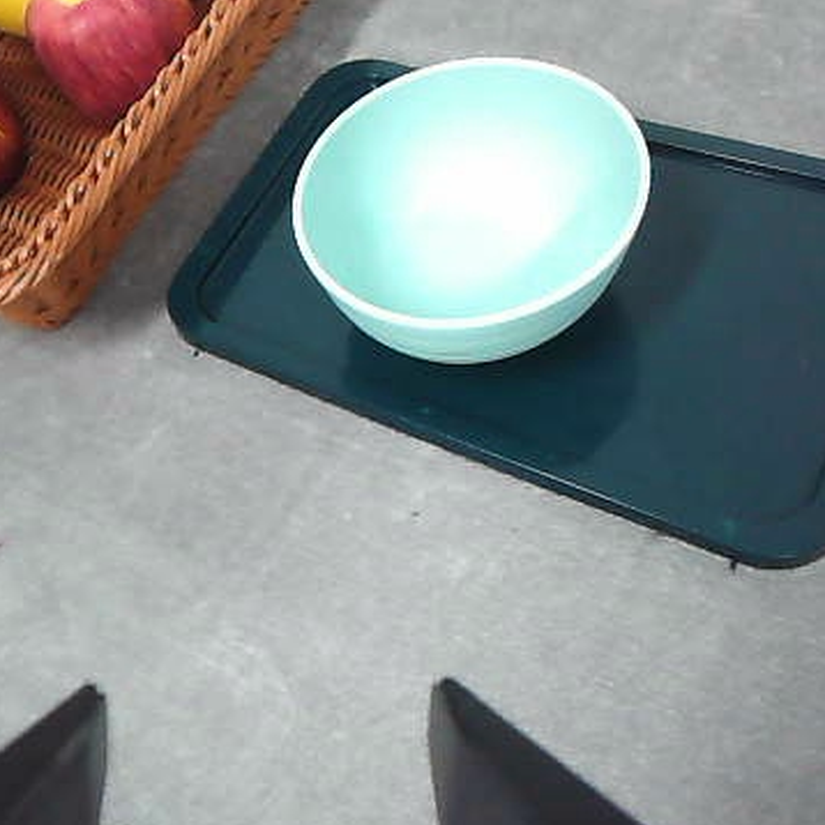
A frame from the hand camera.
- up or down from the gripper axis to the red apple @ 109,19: up
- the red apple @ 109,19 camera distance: 431 mm
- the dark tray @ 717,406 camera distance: 358 mm
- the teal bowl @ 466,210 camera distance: 411 mm
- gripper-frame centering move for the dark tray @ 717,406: 156 mm to the right, then 38 mm down
